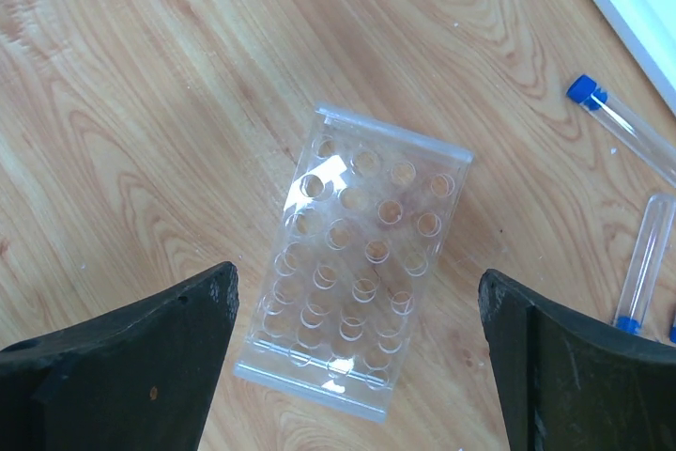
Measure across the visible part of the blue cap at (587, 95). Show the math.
Real size ≈ 1.8 cm
Edge pixels: (573, 82), (599, 105)
Size in pixels = √((599 − 573)² + (105 − 82)²) = 35 px
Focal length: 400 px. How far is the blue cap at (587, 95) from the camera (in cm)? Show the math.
Distance from the camera = focal length × real size ÷ size in pixels = 400 × 1.8 ÷ 35 = 20.6 cm
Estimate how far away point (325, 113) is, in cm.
21.5
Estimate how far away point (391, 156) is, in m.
0.215
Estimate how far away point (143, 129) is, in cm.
21.7
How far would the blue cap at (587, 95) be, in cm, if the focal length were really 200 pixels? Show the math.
Distance from the camera = focal length × real size ÷ size in pixels = 200 × 1.8 ÷ 35 = 10.3 cm
